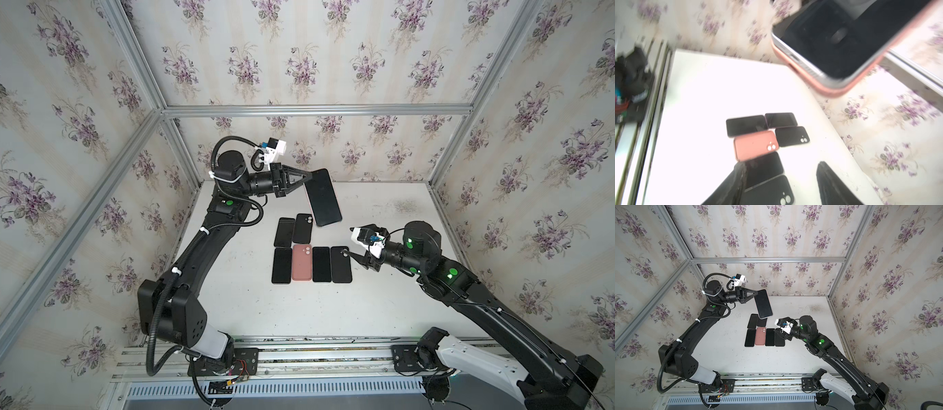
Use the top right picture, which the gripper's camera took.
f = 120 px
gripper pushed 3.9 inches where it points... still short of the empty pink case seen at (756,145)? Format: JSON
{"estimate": true}
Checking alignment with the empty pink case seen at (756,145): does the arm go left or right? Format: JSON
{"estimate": "left"}
